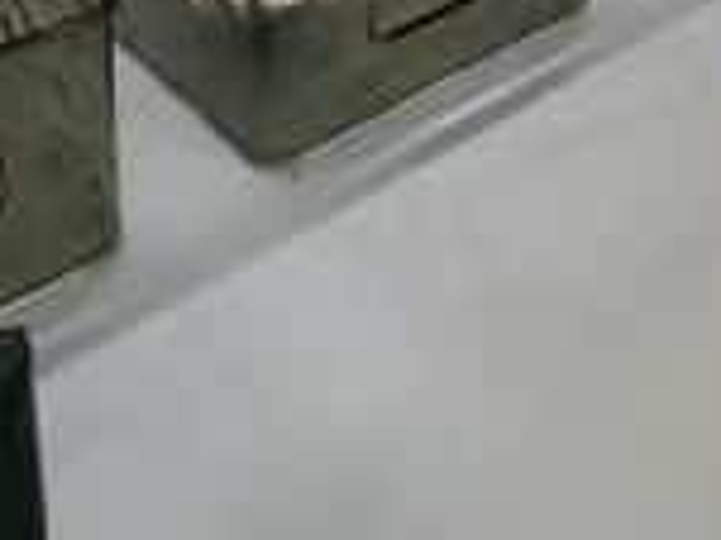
<question>Tell me the distance between the camera and the surface at x=541, y=427.</question>
<answer>10.0 inches</answer>
<question>Which is farther from the spot the photo was taken from, the surface at x=245, y=88 or the surface at x=11, y=528?</question>
<answer>the surface at x=245, y=88</answer>
<question>How far would I have to move to get from the surface at x=11, y=528 to the surface at x=245, y=88 in a straight line?</question>
<answer>8.2 inches</answer>
<question>Report the point-to-point distance between the surface at x=274, y=31 and the surface at x=427, y=384.</question>
<answer>3.8 inches</answer>
<question>Tell me if the surface at x=274, y=31 is beyond 7 inches from the camera. (Y/N)</question>
<answer>Y</answer>
<question>depth from camera for the surface at x=16, y=207</question>
<answer>9.3 inches</answer>
<question>From the camera, how far is the surface at x=427, y=384?</question>
<answer>10.2 inches</answer>
